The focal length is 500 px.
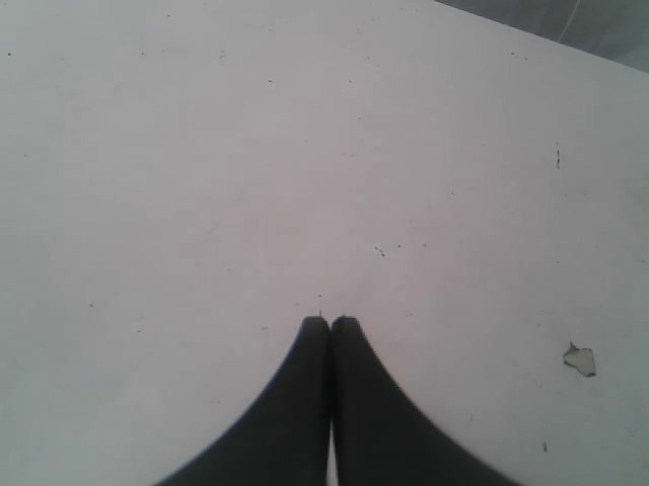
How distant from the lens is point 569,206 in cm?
42.1

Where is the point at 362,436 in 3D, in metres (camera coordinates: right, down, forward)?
(0.006, 0.030, 0.070)

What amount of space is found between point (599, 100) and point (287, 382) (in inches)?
23.30

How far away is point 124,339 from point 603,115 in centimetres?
51.9

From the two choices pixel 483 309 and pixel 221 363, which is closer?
pixel 221 363

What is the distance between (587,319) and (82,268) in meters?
0.32

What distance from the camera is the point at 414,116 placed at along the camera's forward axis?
1.526 feet

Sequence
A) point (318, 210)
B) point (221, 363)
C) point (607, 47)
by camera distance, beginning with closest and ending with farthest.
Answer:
point (221, 363) → point (318, 210) → point (607, 47)

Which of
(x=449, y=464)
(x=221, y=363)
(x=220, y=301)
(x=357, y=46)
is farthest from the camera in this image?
(x=357, y=46)

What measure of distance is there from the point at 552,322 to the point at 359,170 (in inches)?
6.89

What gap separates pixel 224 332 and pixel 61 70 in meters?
0.28

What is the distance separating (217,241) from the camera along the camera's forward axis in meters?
0.32

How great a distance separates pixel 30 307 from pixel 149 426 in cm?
9.3

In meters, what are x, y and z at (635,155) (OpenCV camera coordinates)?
(0.308, -0.064, 0.497)

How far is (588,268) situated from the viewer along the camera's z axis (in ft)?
1.23

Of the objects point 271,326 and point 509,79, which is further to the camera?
point 509,79

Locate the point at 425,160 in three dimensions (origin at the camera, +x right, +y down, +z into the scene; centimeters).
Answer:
(8.7, -5.1, 42.4)

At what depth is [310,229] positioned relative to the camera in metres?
0.34

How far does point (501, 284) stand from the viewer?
34.4 centimetres

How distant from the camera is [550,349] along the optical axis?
31.5cm

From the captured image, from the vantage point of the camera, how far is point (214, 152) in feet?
1.24

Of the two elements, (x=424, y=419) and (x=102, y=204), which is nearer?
(x=424, y=419)

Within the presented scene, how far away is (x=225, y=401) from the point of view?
0.827 feet
